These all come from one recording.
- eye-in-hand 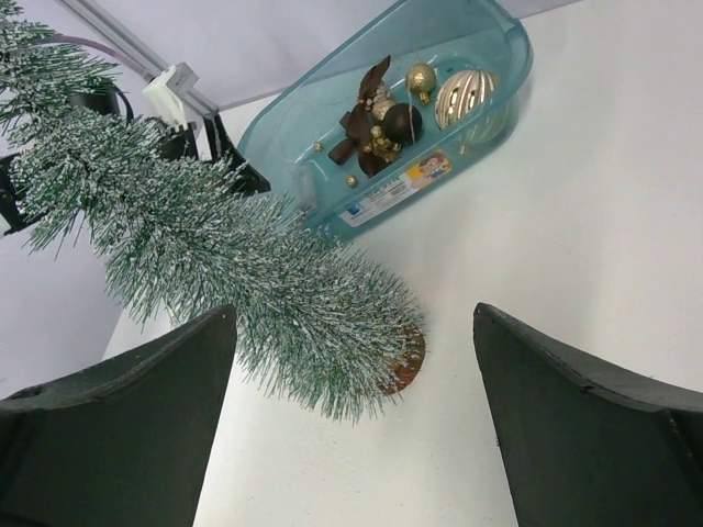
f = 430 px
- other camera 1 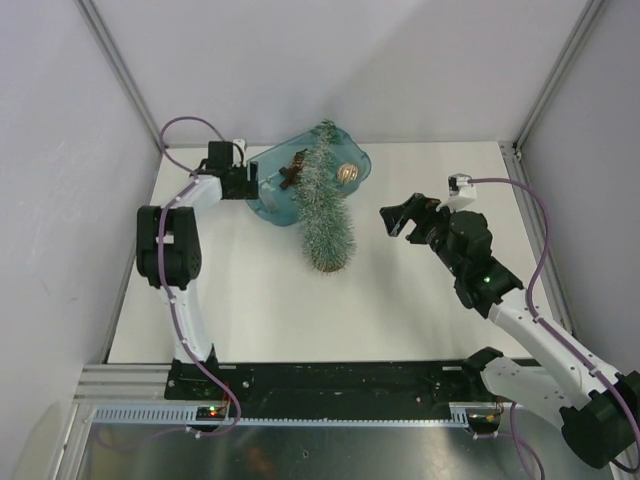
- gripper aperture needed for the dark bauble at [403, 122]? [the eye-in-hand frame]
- approximately 4.7 centimeters
